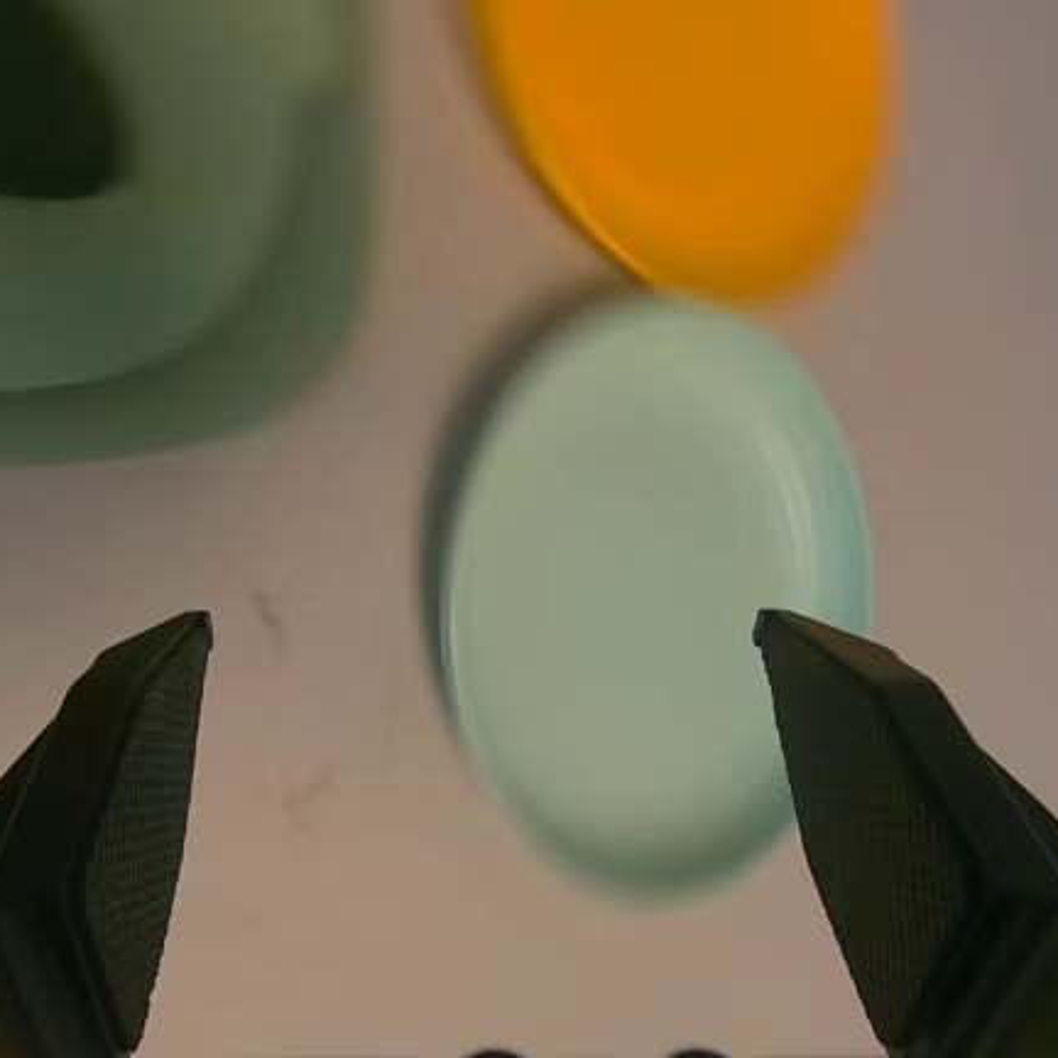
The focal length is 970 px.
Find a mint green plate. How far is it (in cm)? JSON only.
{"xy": [660, 483], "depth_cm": 31.8}
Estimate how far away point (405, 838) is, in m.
0.288
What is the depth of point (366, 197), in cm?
26.4
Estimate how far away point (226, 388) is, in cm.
25.0
